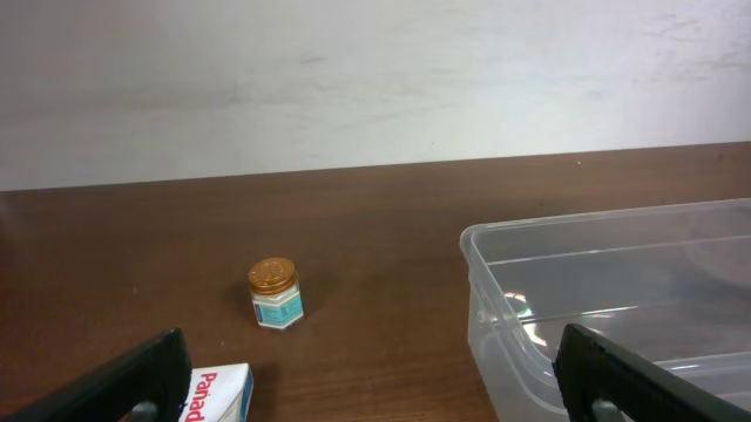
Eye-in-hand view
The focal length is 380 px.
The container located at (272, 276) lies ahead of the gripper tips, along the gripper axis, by 7.2in.
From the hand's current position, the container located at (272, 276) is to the left.
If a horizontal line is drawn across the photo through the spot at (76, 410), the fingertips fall above it.
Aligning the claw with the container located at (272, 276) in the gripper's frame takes 3.3in left and 4.3in down.
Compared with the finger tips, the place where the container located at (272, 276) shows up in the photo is higher.
